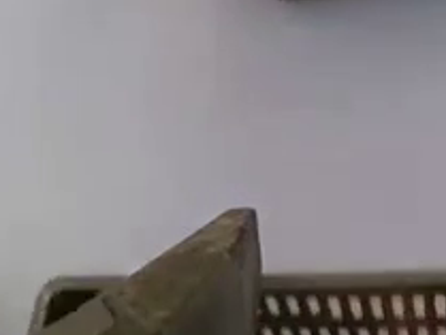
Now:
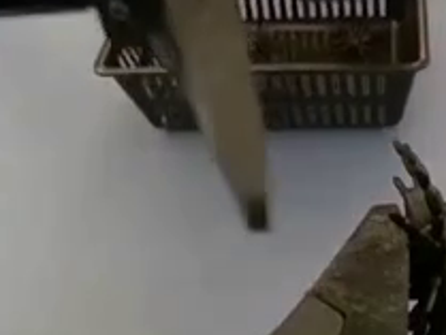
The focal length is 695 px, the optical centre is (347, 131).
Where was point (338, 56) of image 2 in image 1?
out of view
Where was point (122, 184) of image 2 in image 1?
[260, 59]
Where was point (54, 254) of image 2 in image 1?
[215, 137]
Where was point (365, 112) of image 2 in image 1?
out of view
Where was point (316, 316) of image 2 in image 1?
on the gripper
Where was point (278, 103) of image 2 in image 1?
out of view
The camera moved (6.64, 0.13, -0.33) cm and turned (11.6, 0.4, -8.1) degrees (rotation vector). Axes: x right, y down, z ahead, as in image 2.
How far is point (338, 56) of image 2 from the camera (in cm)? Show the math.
Match in image 1: out of view, so can't triangulate
Depth ≈ 39.1 cm
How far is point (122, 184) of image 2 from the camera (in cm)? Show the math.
Match in image 1: (260, 59)
Lens distortion: small
Corrected for the turn = (260, 59) rotated by (-11.6, -0.4, 8.1) degrees = (256, 188)
Shift in x = 256 - 122 = 134 px
Pixels from centre = 256 - 347 = -91 px
Depth = (focal length × move right - pixels from centre × move ahead) / shift = (695 × 6.64 - (-91) × (-0.33)) / 134 = (4614.8 - 30.03) / 134 = 4584.77 / 134 = 34.2 cm
